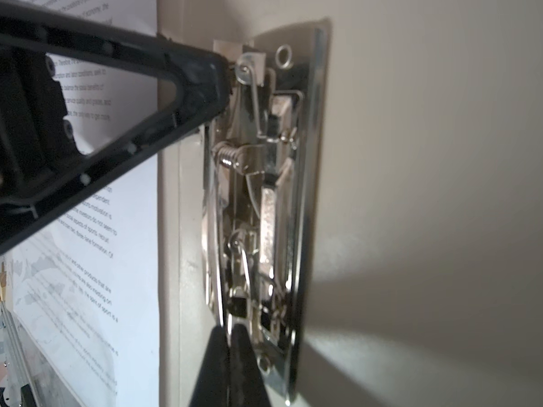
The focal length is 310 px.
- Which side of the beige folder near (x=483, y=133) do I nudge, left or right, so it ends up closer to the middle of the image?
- right
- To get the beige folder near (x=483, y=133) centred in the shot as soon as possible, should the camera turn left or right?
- right
